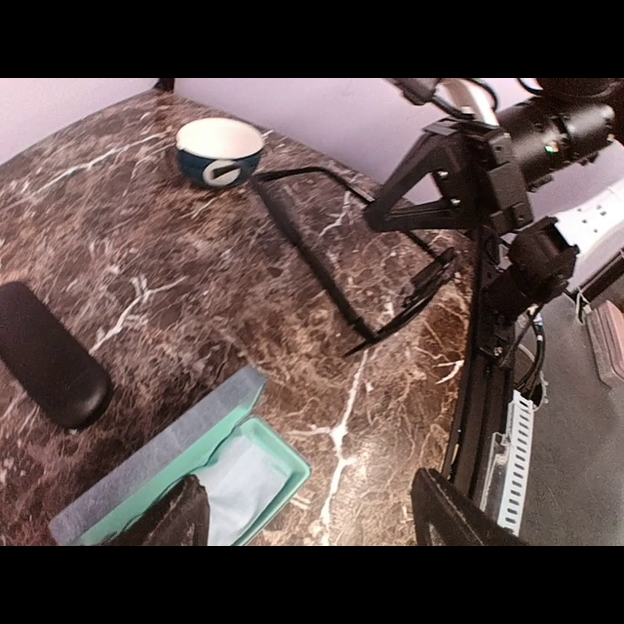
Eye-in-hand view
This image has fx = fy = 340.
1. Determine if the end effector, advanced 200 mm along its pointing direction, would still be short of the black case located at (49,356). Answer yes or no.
No.
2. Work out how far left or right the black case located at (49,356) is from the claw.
198 mm left.
